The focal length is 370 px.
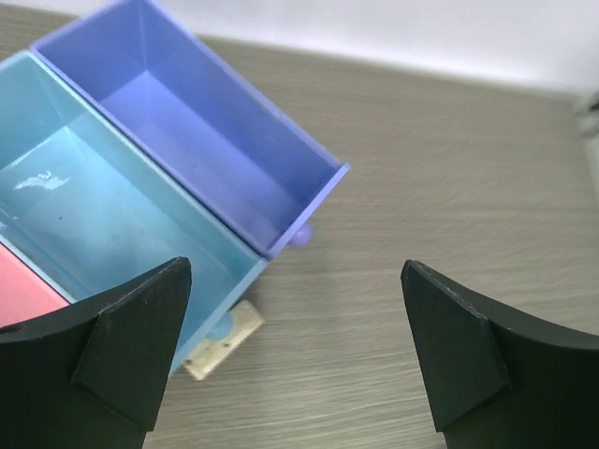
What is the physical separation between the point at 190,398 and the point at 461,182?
28.9 centimetres

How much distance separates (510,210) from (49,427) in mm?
379

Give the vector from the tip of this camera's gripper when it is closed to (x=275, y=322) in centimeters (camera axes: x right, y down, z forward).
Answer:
(-1.5, 5.1, 10.9)

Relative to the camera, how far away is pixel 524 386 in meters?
0.07

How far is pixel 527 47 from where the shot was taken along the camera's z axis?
369mm

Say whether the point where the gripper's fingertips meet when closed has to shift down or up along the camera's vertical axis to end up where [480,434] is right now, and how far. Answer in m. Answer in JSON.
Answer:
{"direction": "down", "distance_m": 0.032}

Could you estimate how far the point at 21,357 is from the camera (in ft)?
0.20

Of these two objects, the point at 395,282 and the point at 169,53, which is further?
the point at 395,282

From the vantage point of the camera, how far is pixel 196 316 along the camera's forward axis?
0.24 m

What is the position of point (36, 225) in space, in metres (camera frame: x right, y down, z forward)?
(-0.169, 0.001, 0.231)

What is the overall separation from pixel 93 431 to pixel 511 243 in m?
0.35

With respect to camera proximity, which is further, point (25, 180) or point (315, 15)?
point (315, 15)

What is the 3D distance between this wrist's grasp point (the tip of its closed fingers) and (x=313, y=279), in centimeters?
12.8

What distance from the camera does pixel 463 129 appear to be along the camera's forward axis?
0.36 m

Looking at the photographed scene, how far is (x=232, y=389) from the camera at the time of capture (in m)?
0.24

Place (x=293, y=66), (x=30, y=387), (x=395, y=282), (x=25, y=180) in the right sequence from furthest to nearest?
(x=293, y=66) > (x=395, y=282) > (x=25, y=180) > (x=30, y=387)

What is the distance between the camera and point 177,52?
24.4cm

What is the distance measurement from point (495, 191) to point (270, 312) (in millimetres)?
247

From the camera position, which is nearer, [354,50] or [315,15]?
[315,15]

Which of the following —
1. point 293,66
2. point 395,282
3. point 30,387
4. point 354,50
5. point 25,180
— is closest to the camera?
point 30,387

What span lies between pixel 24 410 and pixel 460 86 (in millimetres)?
418

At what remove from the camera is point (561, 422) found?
6.2 centimetres

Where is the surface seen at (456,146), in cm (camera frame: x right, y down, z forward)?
(15.0, -7.5, 35.2)

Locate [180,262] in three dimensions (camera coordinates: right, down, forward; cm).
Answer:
(-4.6, 1.5, 14.0)

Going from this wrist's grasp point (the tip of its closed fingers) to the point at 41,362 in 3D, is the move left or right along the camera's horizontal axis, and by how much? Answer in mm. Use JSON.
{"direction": "left", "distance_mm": 44}

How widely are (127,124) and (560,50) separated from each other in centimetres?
42.4

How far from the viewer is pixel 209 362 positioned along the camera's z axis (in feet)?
0.77
